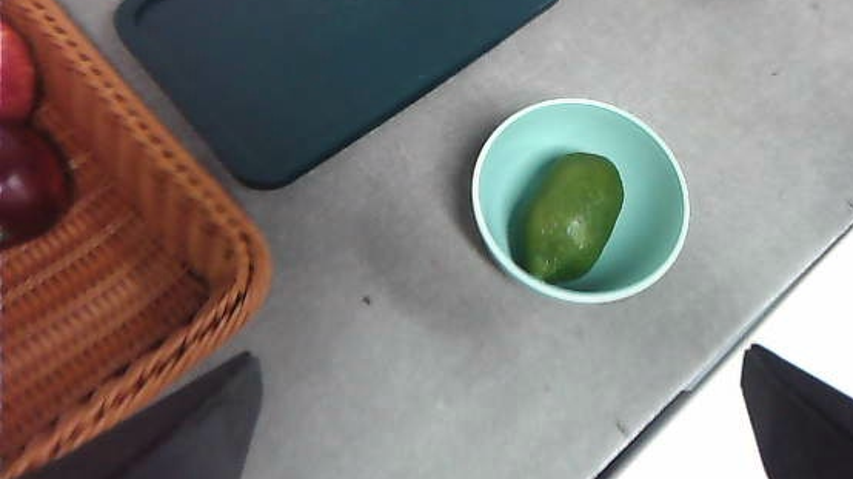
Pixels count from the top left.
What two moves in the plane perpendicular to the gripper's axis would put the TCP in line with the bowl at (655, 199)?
It's 86mm right and 70mm down in the gripper's frame.

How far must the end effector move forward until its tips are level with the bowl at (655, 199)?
Roughly 272mm.

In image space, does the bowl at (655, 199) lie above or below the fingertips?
The bowl at (655, 199) appears above the fingertips in the photo.

